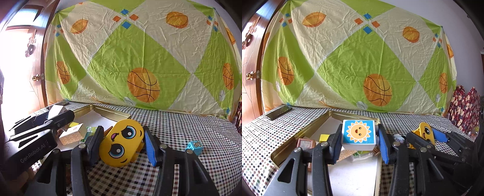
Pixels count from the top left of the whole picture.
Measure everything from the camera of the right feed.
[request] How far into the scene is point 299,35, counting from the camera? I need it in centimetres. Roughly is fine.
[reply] 31 cm
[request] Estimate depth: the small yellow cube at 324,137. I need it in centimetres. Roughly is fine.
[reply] 21 cm
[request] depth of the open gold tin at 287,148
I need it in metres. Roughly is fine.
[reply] 0.14 m
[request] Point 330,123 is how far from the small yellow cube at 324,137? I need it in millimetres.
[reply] 107 mm
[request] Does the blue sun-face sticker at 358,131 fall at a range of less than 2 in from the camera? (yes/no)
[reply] No
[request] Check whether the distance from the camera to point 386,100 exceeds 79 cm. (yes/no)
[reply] No
